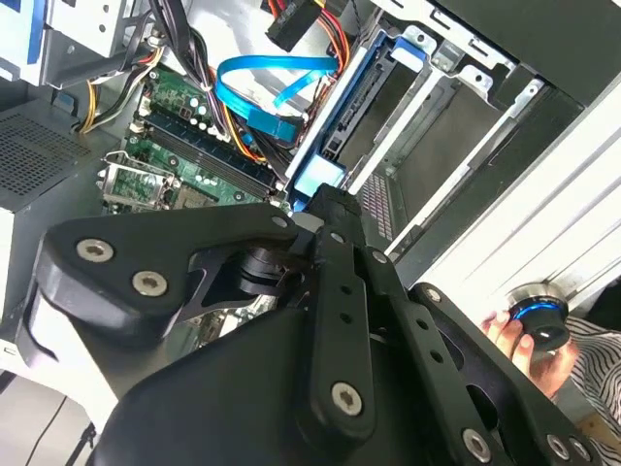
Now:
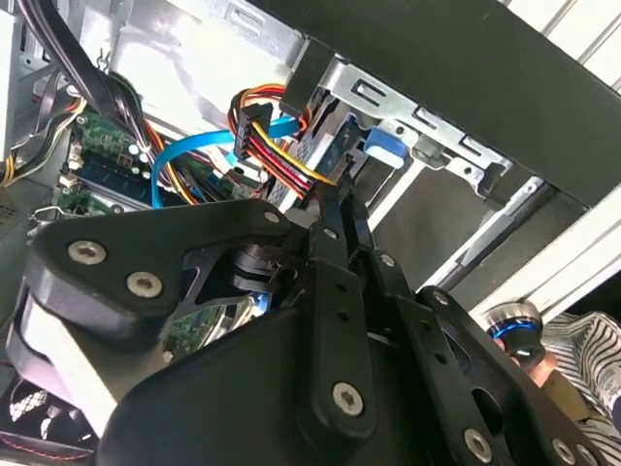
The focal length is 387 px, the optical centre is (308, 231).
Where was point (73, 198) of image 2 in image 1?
[137, 147]
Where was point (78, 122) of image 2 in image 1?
[150, 77]
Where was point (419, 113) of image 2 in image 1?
[436, 14]
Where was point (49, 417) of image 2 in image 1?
hidden
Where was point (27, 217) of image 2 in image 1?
[99, 158]
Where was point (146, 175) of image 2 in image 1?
[202, 126]
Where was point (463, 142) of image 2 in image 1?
[472, 43]
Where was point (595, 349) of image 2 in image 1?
out of view
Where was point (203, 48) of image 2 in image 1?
[260, 16]
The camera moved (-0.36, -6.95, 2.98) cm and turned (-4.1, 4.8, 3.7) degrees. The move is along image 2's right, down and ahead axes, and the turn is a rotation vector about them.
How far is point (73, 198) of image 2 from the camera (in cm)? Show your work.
Same point in image 1: (137, 147)
Lens distortion: small
Corrected for the turn = (137, 147) rotated by (4.1, -4.8, -3.7) degrees = (87, 126)
Shift in y = 126 - 198 = -72 px
Pixels from centre = 126 - 231 = -105 px
Depth = (focal length * move down - pixels from centre * move ahead) / shift = (387 * (-6.95) - (-105) * 2.98) / (-72) = (-2689.65 - (-312.9)) / (-72) = -2376.75 / (-72) = 33.0 cm
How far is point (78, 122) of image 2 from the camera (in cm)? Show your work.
Same point in image 1: (150, 77)
Lens distortion: small
Corrected for the turn = (150, 77) rotated by (4.1, -4.8, -3.7) degrees = (93, 49)
Shift in y = 49 - 122 = -73 px
Pixels from centre = 49 - 231 = -182 px
Depth = (focal length * move down - pixels from centre * move ahead) / shift = (387 * (-6.95) - (-182) * 2.98) / (-73) = (-2689.65 - (-542.36)) / (-73) = -2147.29 / (-73) = 29.4 cm
